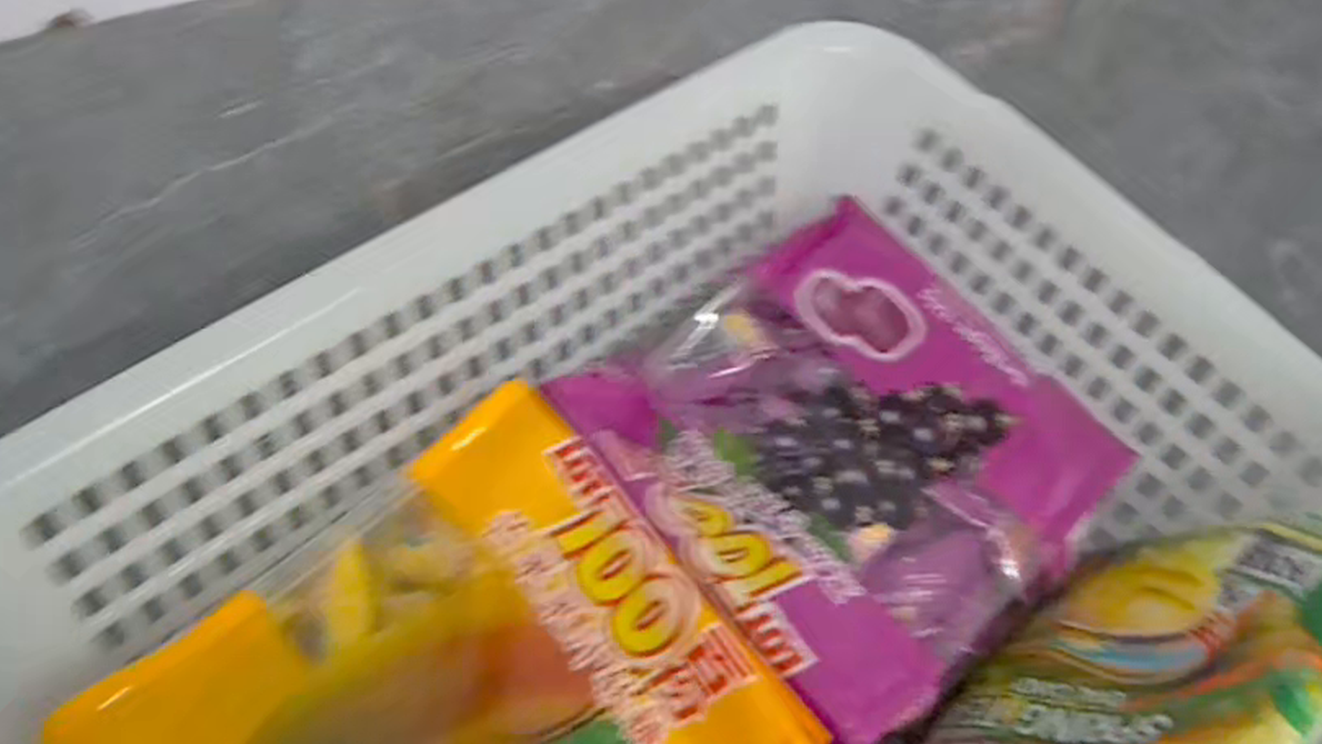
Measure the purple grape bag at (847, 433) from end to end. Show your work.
Real size ~ 12.8 cm
Opposite edges: (730, 286), (997, 623)
Apparent size = sqrt((997 - 730)**2 + (623 - 286)**2) = 430 px
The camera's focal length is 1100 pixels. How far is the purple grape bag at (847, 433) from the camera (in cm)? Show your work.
Distance = focal length * real size / apparent size = 1100 * 12.8 / 430 = 32.7 cm
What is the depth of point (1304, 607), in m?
0.268
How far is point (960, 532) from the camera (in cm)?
32.0
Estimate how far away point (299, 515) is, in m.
0.317
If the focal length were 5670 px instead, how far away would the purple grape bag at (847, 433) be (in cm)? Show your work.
Distance = focal length * real size / apparent size = 5670 * 12.8 / 430 = 168.8 cm
